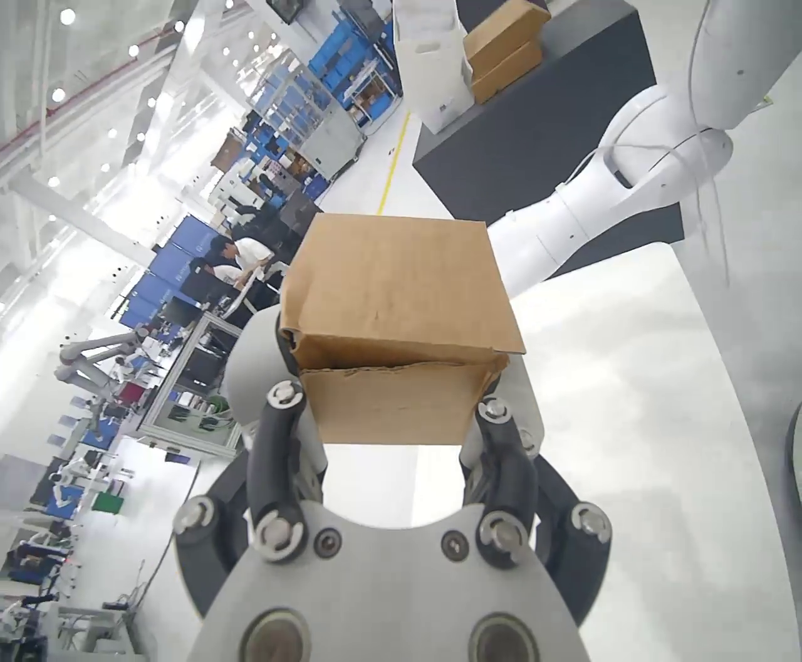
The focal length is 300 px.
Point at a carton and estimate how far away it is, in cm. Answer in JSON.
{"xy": [396, 283], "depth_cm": 11.6}
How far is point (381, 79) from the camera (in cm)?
594.3
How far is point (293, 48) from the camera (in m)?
5.677
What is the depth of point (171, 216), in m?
6.386
